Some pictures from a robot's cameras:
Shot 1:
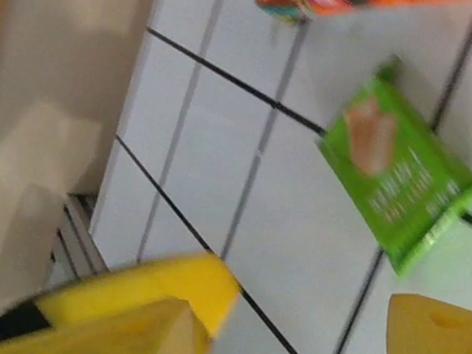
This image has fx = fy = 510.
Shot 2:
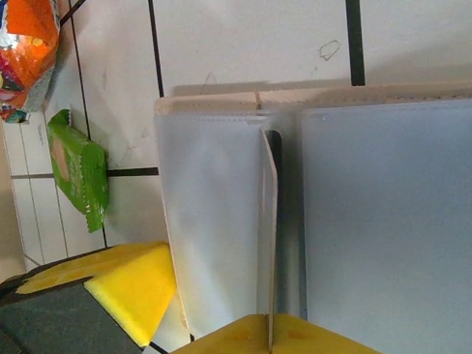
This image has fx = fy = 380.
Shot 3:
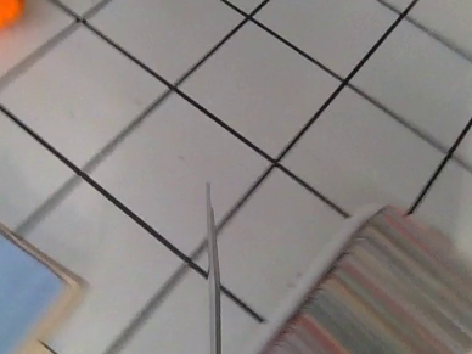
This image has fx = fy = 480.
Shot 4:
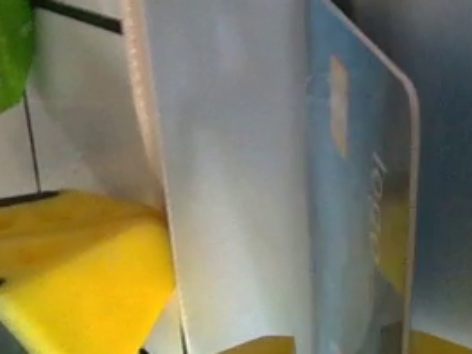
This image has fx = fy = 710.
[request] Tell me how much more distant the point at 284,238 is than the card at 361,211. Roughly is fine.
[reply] roughly 4 cm
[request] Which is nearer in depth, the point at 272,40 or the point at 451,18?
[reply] the point at 451,18
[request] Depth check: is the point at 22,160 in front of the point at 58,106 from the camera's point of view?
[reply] no
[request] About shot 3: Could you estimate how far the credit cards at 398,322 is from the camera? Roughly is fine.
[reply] roughly 26 cm
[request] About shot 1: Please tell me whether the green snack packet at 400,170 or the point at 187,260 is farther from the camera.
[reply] the green snack packet at 400,170
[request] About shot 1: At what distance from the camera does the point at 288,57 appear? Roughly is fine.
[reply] roughly 27 cm
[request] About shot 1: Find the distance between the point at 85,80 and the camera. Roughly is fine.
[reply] roughly 52 cm
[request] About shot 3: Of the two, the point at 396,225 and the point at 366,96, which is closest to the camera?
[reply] the point at 396,225
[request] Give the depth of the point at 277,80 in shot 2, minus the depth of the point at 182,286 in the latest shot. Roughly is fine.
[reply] -5 cm
